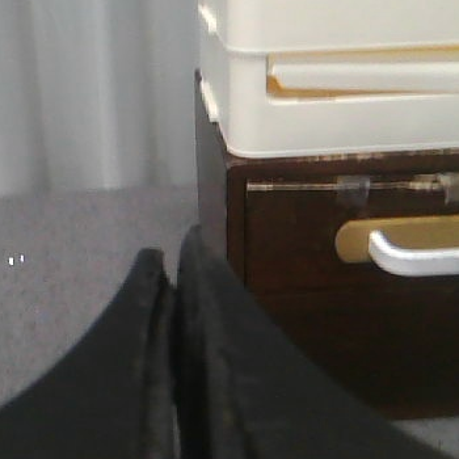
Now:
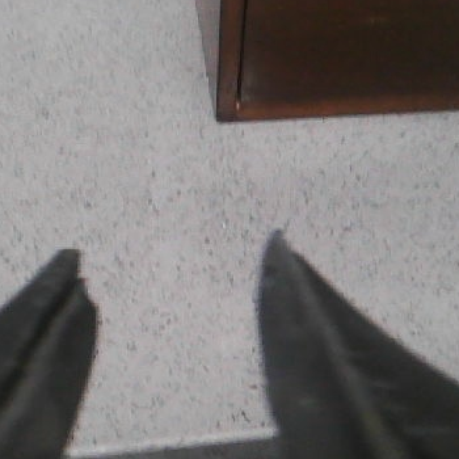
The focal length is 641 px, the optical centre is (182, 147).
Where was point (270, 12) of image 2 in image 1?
hidden
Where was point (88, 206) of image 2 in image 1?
out of view
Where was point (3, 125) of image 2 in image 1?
hidden
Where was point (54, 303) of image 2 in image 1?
on the gripper
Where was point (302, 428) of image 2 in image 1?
on the gripper
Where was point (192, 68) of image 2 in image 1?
hidden
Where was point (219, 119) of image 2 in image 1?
hidden
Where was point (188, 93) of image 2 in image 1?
hidden
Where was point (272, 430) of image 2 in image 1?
out of view
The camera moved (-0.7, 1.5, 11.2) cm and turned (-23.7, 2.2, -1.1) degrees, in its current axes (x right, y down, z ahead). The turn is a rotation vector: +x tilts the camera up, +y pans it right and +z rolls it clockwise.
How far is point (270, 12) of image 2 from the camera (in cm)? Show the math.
Same point in image 1: hidden, so can't triangulate
Estimated depth ~ 32.9 cm
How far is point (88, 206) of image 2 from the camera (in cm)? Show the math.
Same point in image 1: out of view, so can't triangulate
Estimated depth ~ 34.1 cm
